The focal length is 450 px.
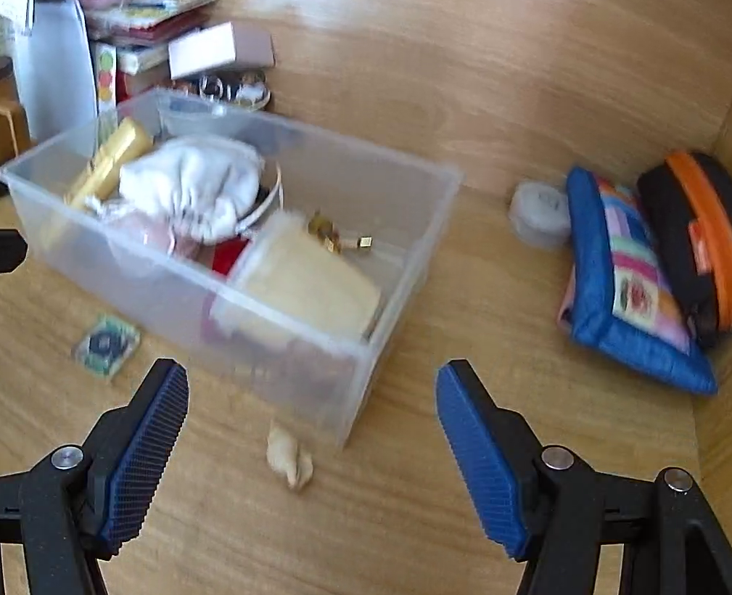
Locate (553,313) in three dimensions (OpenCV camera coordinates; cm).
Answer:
(14.0, 1.4, 31.2)

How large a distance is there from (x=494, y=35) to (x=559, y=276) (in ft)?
0.677

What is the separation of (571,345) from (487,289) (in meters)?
0.074

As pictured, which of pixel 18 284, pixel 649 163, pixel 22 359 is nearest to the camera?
pixel 22 359

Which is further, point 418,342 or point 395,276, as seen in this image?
point 395,276

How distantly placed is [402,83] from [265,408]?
0.300 m

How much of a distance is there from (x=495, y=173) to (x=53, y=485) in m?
0.411

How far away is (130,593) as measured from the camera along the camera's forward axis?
0.458ft

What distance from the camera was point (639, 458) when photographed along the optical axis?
9.19 inches

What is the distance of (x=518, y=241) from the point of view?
1.206ft

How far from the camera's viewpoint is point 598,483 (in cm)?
7.2

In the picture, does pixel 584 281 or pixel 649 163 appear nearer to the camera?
pixel 584 281

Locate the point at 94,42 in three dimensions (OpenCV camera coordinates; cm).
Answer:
(-23.1, -22.0, 28.9)

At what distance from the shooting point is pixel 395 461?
0.705ft

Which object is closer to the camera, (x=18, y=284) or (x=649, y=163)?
(x=18, y=284)

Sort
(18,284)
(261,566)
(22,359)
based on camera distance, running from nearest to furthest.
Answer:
(261,566), (22,359), (18,284)

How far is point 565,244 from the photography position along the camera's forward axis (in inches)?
14.65

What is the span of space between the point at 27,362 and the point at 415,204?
0.865 ft

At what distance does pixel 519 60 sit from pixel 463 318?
0.223m

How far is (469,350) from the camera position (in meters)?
0.274

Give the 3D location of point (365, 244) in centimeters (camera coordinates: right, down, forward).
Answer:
(0.0, -3.7, 31.4)

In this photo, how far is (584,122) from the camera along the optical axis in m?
0.341

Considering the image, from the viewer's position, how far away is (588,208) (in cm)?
31.1
